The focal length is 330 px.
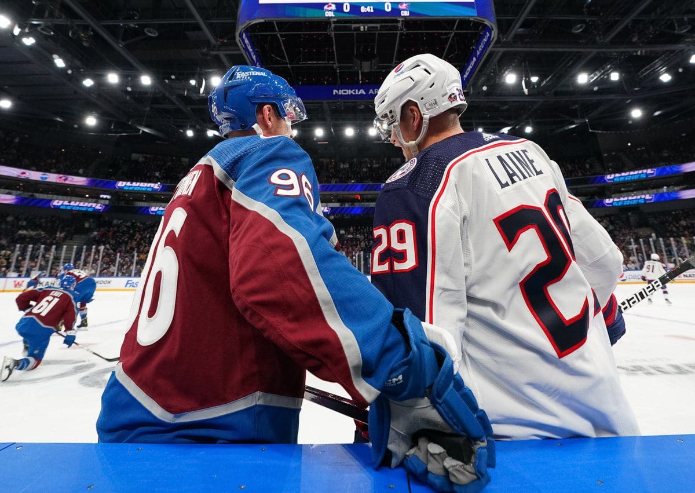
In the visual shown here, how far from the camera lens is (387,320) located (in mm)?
556

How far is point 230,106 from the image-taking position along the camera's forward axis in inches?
47.7

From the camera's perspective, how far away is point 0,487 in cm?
51

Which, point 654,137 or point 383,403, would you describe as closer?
point 383,403

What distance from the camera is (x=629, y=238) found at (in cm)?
1880

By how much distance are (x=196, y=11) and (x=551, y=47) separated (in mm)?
9964

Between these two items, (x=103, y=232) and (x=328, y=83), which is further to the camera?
(x=103, y=232)

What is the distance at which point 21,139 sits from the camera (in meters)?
19.6

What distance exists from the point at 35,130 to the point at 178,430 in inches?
1075

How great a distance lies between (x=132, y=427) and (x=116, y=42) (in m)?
13.9

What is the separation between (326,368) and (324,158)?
82.1 ft

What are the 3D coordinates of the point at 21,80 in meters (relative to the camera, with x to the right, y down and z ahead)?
(-14.18, -7.24, 14.57)

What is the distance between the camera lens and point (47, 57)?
1141cm

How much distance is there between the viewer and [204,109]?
1631 cm

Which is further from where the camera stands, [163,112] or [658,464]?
[163,112]

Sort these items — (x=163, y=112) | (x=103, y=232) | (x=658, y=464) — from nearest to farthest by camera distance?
(x=658, y=464) < (x=163, y=112) < (x=103, y=232)

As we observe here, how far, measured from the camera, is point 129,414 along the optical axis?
0.77 meters

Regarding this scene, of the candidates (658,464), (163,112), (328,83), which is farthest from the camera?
(163,112)

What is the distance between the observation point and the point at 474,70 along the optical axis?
4660 millimetres

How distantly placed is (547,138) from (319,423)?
25.1 meters

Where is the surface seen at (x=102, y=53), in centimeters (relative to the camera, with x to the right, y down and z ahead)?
(-897, -709, 1227)

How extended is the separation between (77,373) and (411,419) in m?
4.41

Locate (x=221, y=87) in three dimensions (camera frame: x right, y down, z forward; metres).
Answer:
(-0.47, -0.59, 1.24)
